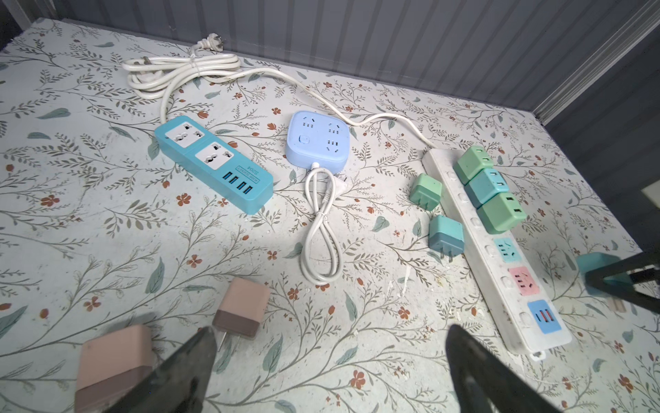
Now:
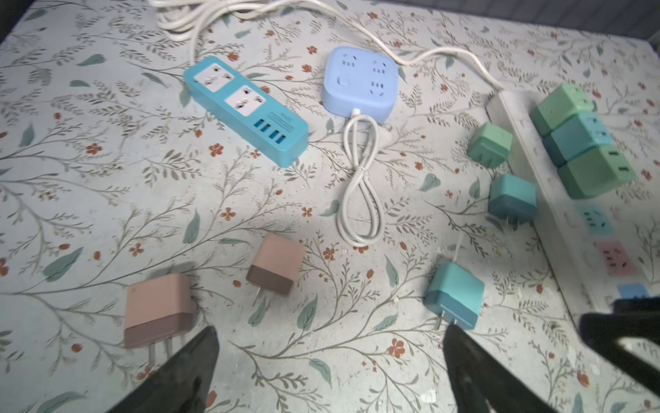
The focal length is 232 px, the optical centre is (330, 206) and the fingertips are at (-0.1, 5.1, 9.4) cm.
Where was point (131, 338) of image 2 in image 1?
[82, 400]
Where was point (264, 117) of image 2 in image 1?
[232, 170]
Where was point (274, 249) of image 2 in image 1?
[240, 293]
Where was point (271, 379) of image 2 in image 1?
out of view
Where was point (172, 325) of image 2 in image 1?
[131, 381]
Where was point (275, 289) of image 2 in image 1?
[241, 332]
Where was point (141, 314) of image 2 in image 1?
[96, 373]
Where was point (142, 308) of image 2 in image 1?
[97, 366]
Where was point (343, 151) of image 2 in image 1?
[305, 198]
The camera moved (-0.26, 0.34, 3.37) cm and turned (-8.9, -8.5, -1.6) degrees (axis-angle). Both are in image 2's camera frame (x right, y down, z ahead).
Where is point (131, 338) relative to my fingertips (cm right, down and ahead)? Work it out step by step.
Match in image 1: (82, 400)
Lens distortion: small
Corrected for the turn = (82, 400) rotated by (8.9, 8.5, 1.6) degrees = (161, 322)
Shift in x = 161 − 131 = 30 px
Pixels from centre = 161 − 330 = -169 px
Depth = (focal length × move right − pixels from centre × move ahead) / shift = (232 × (-0.26) − (-169) × 3.37) / 30 = (-60.32 − (-569.53)) / 30 = 509.21 / 30 = 17.0 cm
Right of the camera ≈ -14.6 cm
Down from the camera ≈ 9.0 cm
Offset = (right, down, depth) − fingertips = (-14.6, 9.0, 17.0) − (-0.1, 5.1, 9.4) = (-14.5, 3.9, 7.6) cm
Is that point where the fingertips would close? no
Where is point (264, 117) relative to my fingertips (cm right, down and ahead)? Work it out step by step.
Match in image 1: (232, 170)
Lens distortion: small, but non-square pixels can throw off triangulation
Depth by eye ≈ 26.2 cm
Right of the camera ≈ -7.5 cm
Down from the camera ≈ -9.4 cm
Offset = (right, down, depth) − fingertips = (-7.5, -9.4, 26.2) − (-0.1, 5.1, 9.4) = (-7.4, -14.5, 16.8) cm
Is that point where the fingertips would close? no
